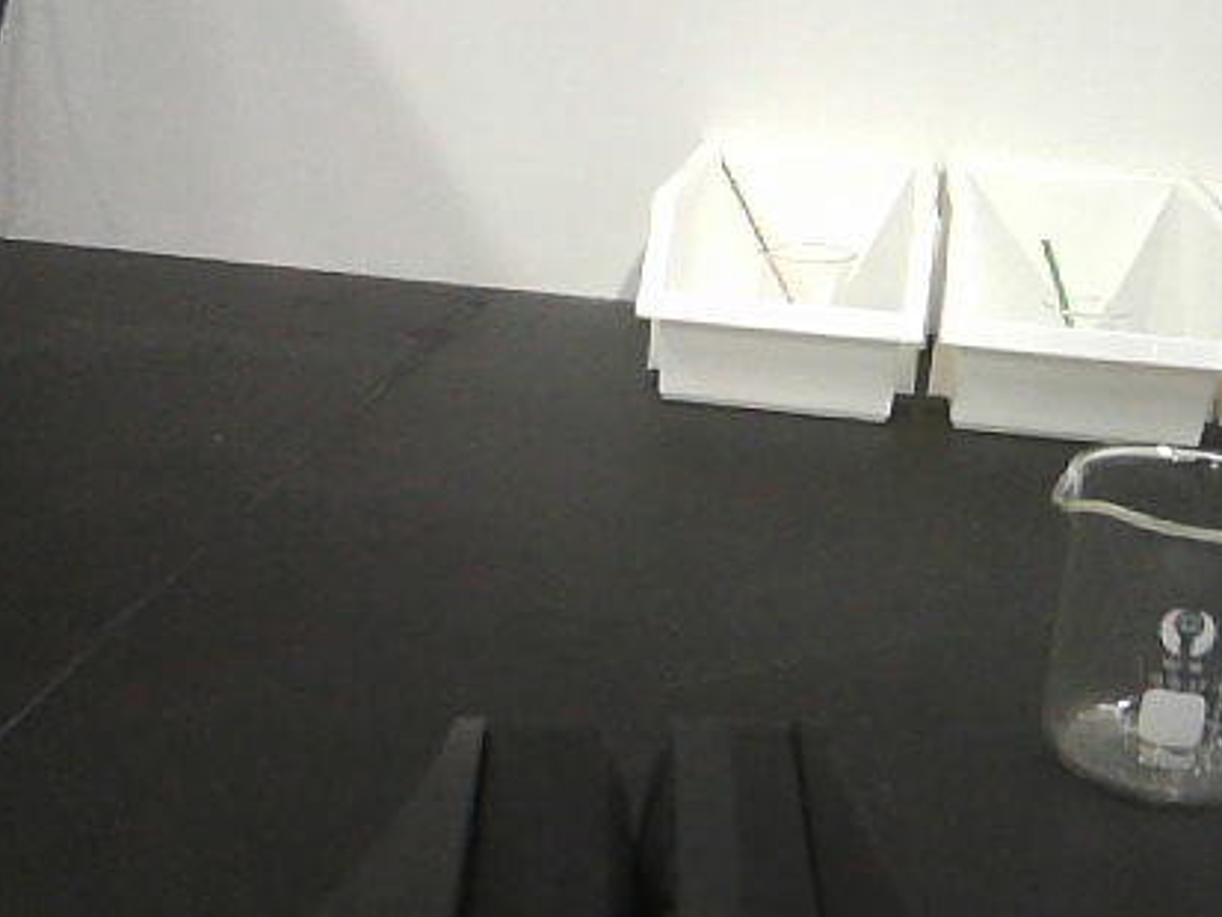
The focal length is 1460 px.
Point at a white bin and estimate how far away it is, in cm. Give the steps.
Pixel: (812, 323)
Edges: (644, 263), (926, 294)
Span in pixels = √((926 − 644)² + (294 − 263)²) = 284 px
Physical span ≈ 15.2 cm
Depth = focal length × physical span / span in pixels = 1460 × 15.2 / 284 = 78.1 cm
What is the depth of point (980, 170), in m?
0.951
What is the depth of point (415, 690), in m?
0.518
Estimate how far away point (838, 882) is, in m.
0.097
